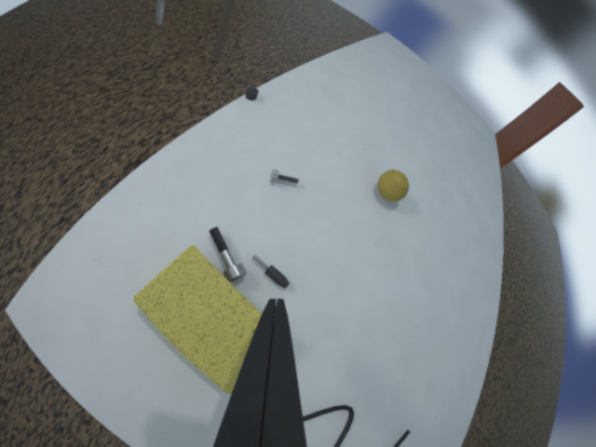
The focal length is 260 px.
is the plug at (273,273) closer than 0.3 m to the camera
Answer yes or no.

Yes.

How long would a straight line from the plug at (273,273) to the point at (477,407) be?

2.103 m.

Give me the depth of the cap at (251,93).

0.315 m.

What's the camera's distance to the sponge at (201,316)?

0.179 m.

